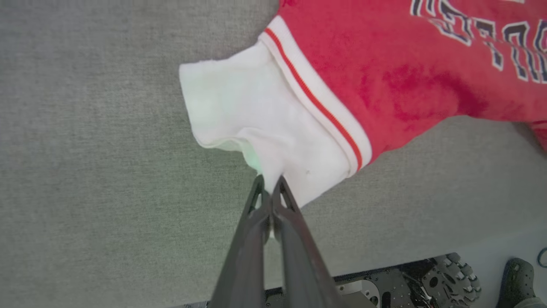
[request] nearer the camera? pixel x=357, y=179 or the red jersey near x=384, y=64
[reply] The red jersey near x=384, y=64, by the look of it.
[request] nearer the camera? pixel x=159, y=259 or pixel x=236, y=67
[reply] Pixel x=236, y=67, by the look of it.
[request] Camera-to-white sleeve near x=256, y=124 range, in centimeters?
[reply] Approximately 13cm.
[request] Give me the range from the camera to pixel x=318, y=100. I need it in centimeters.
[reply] Maybe 13cm.
